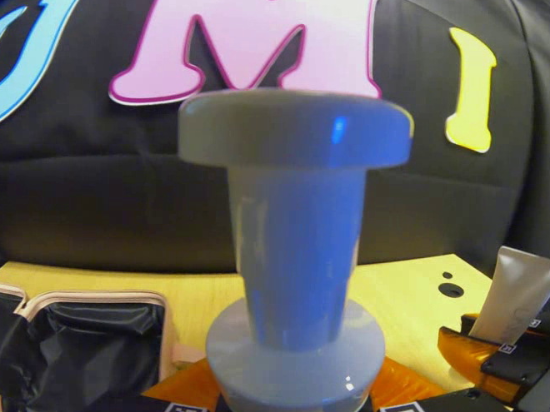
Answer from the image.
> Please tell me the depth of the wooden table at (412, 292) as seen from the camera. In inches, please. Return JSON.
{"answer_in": 16.6}
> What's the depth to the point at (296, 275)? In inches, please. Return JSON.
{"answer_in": 2.1}
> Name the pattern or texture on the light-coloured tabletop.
Wood grain
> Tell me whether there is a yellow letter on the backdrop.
Yes, there is.
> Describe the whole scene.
A glossy grey object with a wide round top, a narrower stem and a round base stands in front of the camera, with orange and black gripper parts near the bottom. Behind it is a light wooden surface with an open black pouch on the left and a pale tube on the right. Large colourful letters hang on a black backdrop.
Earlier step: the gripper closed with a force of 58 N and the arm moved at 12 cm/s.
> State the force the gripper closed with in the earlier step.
58 N
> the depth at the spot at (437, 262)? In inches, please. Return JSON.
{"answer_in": 20.6}
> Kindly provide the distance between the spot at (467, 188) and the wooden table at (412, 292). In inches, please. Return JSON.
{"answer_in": 10.6}
